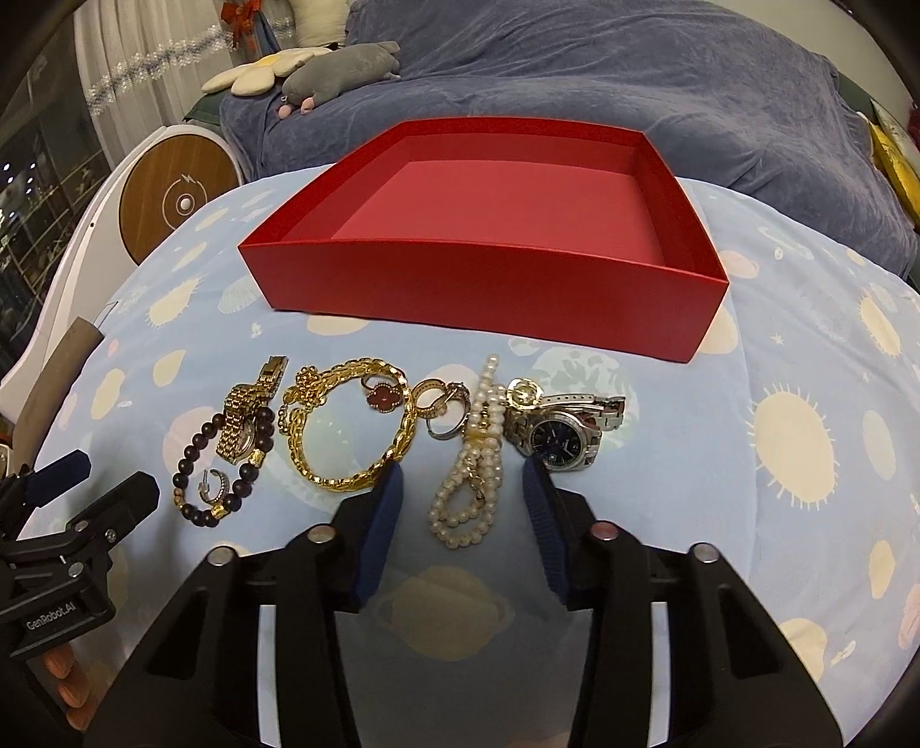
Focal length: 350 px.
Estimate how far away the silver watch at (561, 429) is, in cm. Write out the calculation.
Real span ~ 3.6 cm
Edge pixels: (503, 418), (602, 437)
Span in pixels = sqrt((602 - 503)**2 + (437 - 418)**2) = 101 px
Depth = focal length * real span / span in pixels = 350 * 3.6 / 101 = 12.5 cm
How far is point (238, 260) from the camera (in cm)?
25.2
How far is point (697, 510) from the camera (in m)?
0.104
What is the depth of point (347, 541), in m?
0.076
